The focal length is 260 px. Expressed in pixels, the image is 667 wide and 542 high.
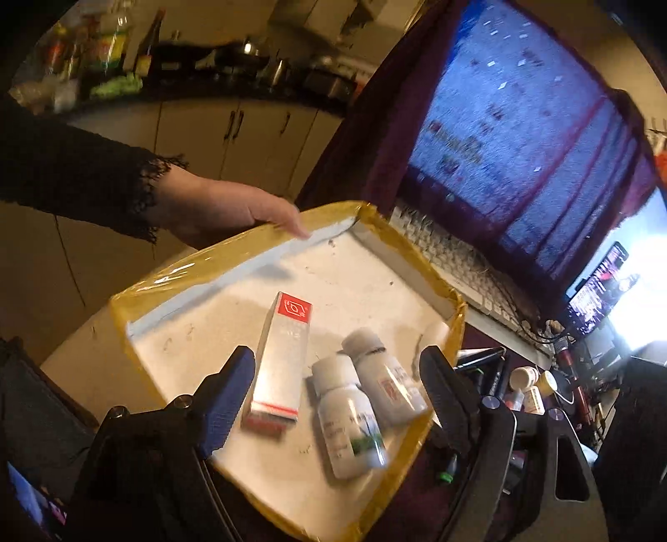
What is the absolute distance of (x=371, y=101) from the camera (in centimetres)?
26.0

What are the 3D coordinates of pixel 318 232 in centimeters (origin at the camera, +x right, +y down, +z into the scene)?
(-1.7, -5.3, 26.6)

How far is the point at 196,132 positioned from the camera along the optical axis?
709mm

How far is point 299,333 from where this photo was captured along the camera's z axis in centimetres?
16.1

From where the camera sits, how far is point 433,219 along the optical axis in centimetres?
36.6

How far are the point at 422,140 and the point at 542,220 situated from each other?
0.797ft

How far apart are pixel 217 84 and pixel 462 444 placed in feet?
3.698

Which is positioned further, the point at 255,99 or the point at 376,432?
the point at 255,99

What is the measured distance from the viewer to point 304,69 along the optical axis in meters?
1.325

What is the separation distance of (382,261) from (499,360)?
8.12 inches

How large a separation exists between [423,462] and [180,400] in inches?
7.18

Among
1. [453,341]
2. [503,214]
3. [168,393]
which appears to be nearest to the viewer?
[168,393]

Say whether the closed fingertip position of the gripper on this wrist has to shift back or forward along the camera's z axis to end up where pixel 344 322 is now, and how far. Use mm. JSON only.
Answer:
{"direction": "forward", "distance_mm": 97}

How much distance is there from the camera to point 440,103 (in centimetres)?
29.0

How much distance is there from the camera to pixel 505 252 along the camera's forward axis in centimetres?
38.2

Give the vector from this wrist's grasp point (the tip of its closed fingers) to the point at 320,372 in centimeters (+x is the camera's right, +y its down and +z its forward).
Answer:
(-0.8, 2.0, 2.0)

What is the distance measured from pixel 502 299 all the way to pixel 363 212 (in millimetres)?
281

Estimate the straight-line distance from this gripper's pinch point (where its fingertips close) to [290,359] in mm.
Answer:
32

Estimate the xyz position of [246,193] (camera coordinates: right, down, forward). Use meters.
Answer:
(-0.065, -0.066, 0.173)

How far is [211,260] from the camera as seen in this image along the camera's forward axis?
0.160 m

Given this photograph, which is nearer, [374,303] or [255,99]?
[374,303]

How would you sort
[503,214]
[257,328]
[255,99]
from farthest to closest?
[255,99] → [503,214] → [257,328]

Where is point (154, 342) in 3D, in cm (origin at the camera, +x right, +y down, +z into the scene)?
(-11.8, 3.9, 13.3)

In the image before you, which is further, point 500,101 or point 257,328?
point 500,101

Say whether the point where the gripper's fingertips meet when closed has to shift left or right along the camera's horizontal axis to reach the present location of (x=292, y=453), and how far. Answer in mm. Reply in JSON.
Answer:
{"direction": "left", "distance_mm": 25}

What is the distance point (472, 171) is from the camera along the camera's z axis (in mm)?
338

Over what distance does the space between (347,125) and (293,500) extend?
38.4cm
